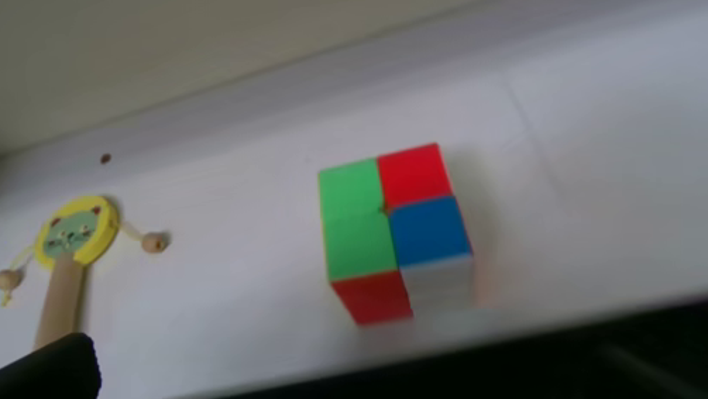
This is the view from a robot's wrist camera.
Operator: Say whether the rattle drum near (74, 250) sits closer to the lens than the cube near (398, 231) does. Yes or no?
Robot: no
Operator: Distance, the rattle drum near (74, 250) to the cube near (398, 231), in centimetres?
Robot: 19.6 cm
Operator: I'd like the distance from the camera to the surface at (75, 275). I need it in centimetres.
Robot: 24.7 cm
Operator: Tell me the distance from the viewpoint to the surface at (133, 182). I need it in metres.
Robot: 0.289 m
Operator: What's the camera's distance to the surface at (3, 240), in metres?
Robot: 0.285 m
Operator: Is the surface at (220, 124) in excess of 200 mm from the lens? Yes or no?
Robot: yes
